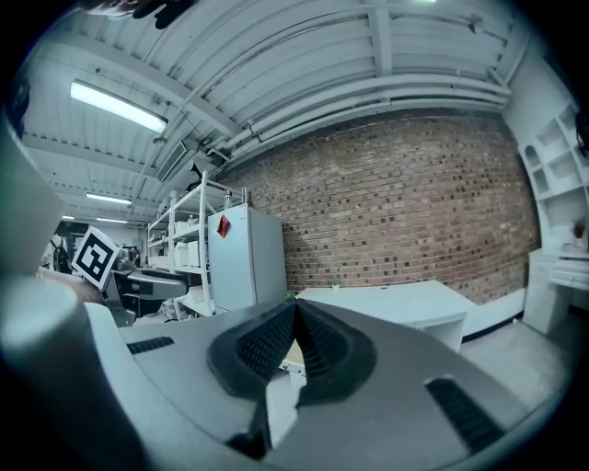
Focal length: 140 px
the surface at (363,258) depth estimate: 117.4 cm
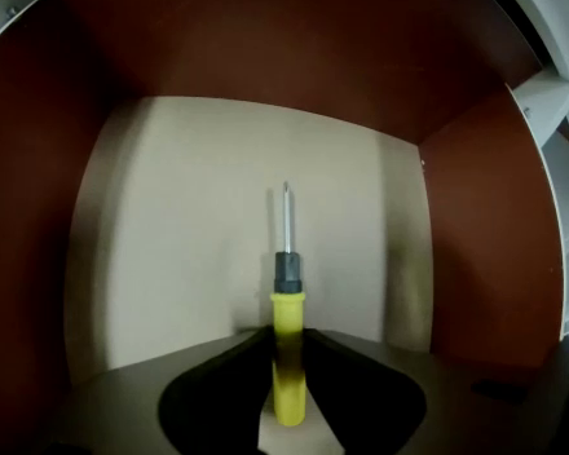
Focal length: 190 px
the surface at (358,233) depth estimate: 13.0 cm
